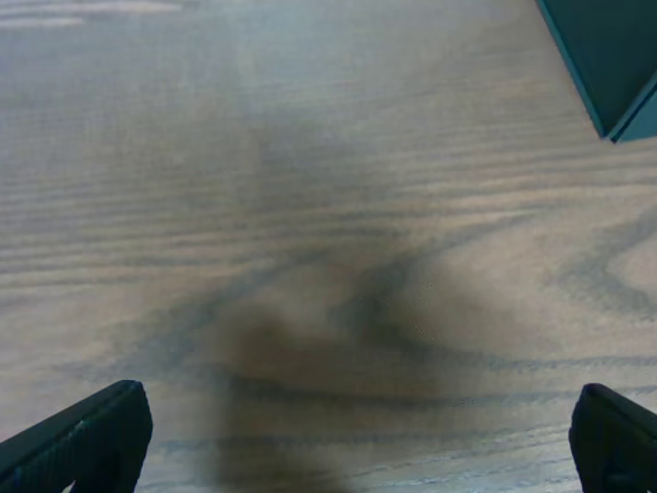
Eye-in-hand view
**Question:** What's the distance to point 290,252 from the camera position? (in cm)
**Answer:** 22.2

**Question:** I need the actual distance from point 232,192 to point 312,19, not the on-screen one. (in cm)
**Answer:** 12.7

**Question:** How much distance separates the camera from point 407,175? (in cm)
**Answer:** 23.4

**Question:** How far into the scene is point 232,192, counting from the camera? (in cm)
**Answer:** 23.7

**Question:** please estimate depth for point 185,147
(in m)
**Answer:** 0.250

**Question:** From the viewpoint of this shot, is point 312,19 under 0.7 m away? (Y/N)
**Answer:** Y.

